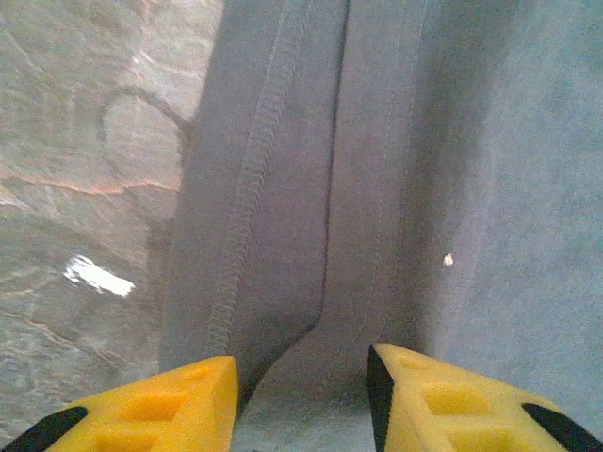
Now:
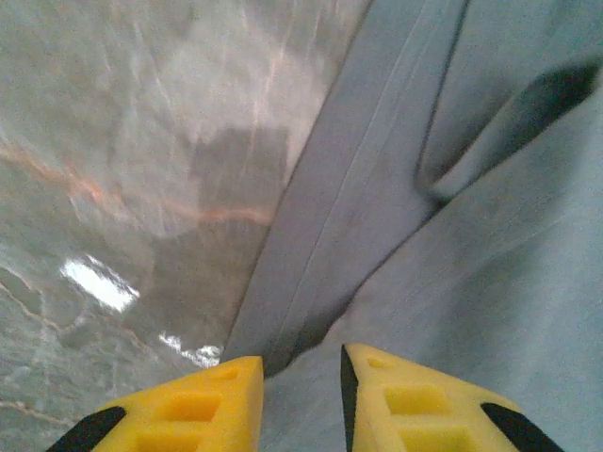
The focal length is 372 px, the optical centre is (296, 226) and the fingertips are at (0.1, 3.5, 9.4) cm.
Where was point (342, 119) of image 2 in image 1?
[238, 60]
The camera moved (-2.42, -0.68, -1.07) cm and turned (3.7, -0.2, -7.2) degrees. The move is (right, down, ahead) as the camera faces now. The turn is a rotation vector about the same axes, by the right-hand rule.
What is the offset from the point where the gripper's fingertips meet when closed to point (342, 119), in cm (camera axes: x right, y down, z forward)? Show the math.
In image 1: (238, 60)
Lens distortion: small
Corrected for the turn = (238, 60) rotated by (-3.7, 0.2, 7.2) degrees = (260, 82)
Parallax in x = 260 − 342 = -82 px
Pixels from centre = 260 − 296 = -36 px
Depth = (focal length × move right − pixels from centre × move ahead) / parallax = (372 × (-2.42) − (-36) × (-1.07)) / (-82) = (-900.24 − 38.52) / (-82) = -938.76 / (-82) = 11.4 cm
Right of the camera = (x − centre x) × depth / focal length = (342 − 296) × 11.4 / 372 = 1.4 cm
Down from the camera = (y − centre y) × depth / focal length = (119 − 226) × 11.4 / 372 = -3.3 cm
Offset = (right, down, depth) − fingertips = (1.4, -3.3, 11.4) − (0.1, 3.5, 9.4) = (1.3, -6.8, 2.0) cm
Between the fingers? no
